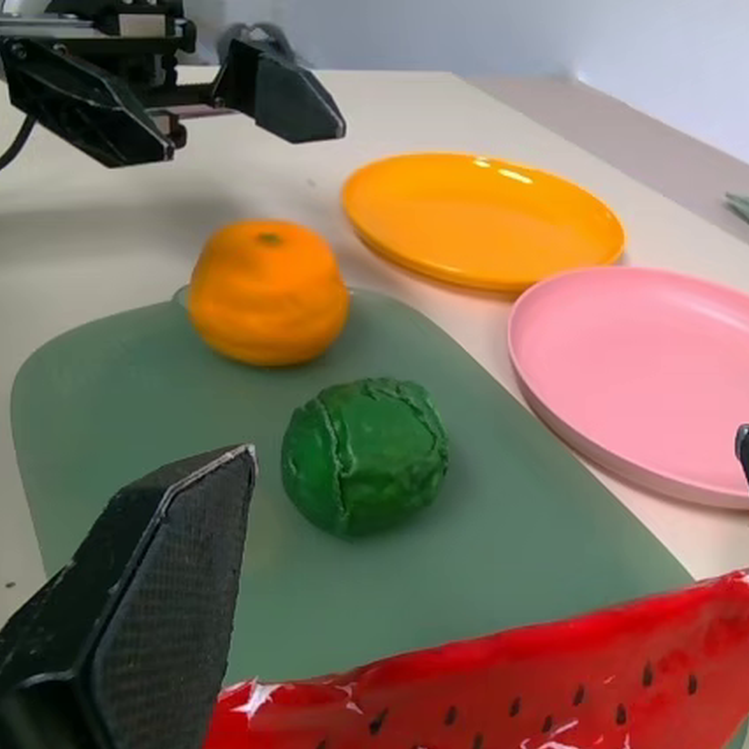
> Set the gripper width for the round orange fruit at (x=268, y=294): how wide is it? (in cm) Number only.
7.3
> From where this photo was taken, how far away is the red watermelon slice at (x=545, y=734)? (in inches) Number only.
6.3
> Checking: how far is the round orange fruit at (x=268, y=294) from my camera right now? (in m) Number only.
0.305
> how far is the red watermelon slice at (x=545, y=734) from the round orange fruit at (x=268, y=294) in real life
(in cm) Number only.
21.7
